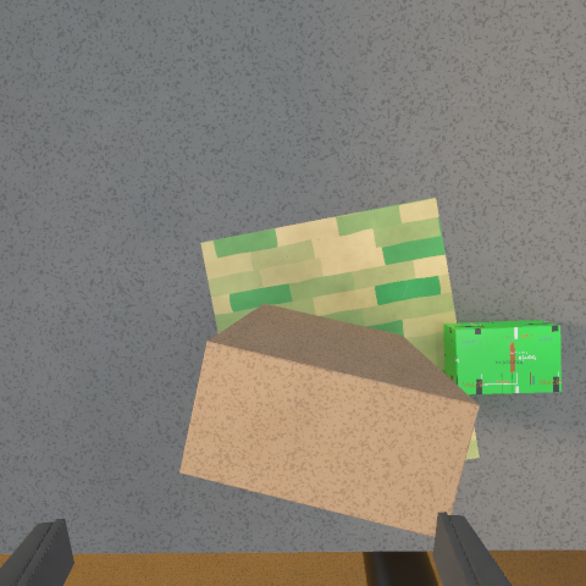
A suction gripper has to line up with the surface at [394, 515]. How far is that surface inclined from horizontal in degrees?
Around 0°

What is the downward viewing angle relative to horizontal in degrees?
Around 85°

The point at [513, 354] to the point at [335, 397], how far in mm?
Around 267 mm

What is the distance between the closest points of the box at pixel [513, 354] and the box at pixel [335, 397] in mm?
Around 43 mm

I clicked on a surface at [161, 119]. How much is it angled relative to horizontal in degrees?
Around 0°

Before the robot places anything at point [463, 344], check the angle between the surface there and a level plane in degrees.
Around 1°

